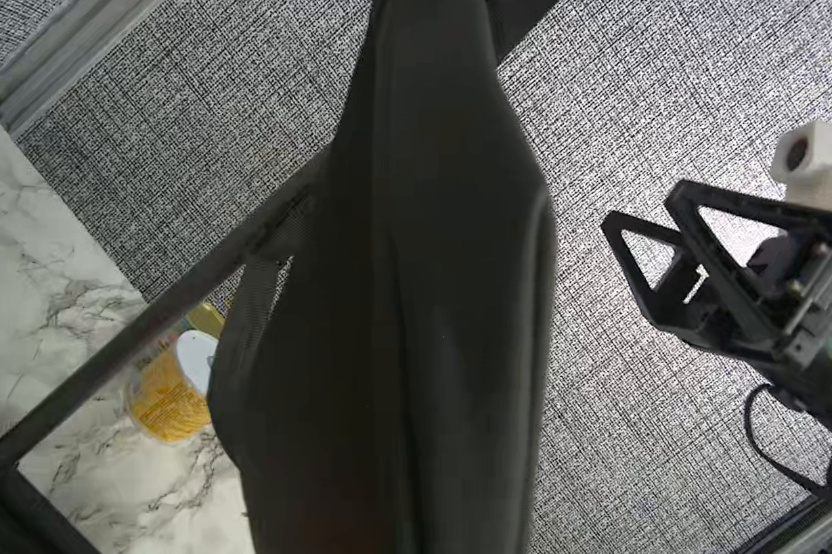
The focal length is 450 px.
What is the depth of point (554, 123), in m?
0.54
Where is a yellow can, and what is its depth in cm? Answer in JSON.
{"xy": [166, 406], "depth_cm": 37.8}
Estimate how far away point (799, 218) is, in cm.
21.8
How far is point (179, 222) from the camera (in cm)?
53.4
